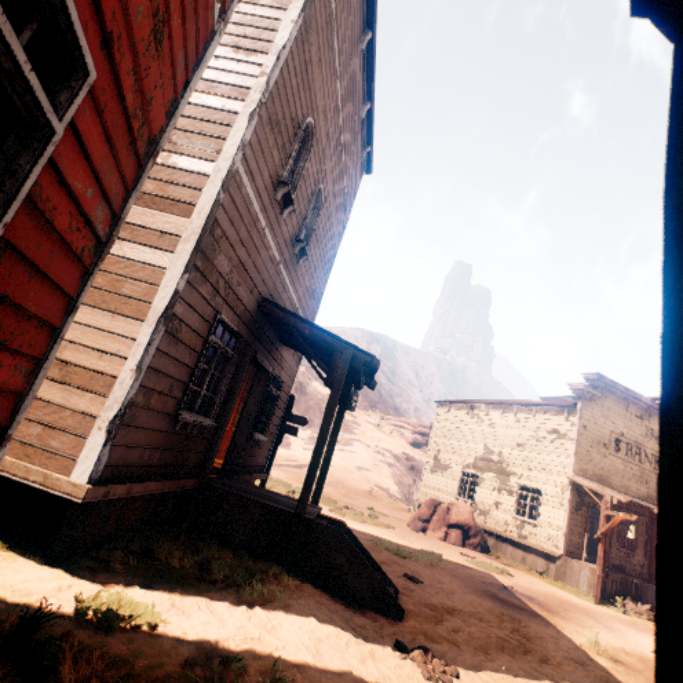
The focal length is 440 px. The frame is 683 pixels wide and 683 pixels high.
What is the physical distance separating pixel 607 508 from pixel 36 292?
1904 centimetres

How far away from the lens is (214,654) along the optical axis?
12.3 feet

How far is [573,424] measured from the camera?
785 inches

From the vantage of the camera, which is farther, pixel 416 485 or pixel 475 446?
pixel 416 485

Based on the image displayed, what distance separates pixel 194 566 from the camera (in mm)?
5339

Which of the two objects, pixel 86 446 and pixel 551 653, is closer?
pixel 86 446

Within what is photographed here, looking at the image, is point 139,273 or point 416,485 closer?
point 139,273

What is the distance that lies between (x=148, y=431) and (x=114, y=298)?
162 centimetres

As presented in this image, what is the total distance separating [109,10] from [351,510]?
809 inches

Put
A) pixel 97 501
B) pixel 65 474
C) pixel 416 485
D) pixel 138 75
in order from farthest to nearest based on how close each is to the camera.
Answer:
1. pixel 416 485
2. pixel 97 501
3. pixel 65 474
4. pixel 138 75

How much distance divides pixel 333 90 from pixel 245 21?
119 inches

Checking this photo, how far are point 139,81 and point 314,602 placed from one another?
19.7 ft

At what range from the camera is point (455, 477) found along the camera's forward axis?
83.0 ft

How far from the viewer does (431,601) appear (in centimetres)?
876

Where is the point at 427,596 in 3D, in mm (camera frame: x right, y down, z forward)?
(1685, 4974, 9042)

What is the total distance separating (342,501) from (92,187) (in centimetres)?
2314

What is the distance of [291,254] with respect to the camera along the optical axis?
8.93m

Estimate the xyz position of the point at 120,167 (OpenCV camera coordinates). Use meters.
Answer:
(-1.44, -1.14, 2.80)

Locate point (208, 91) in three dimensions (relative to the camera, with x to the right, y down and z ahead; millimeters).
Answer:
(-1765, -3319, 5615)

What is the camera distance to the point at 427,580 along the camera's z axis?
1051cm

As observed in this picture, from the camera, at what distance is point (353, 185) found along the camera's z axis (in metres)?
13.3

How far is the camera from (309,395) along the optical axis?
52.0m

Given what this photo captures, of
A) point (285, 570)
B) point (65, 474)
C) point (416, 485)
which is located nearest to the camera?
point (65, 474)
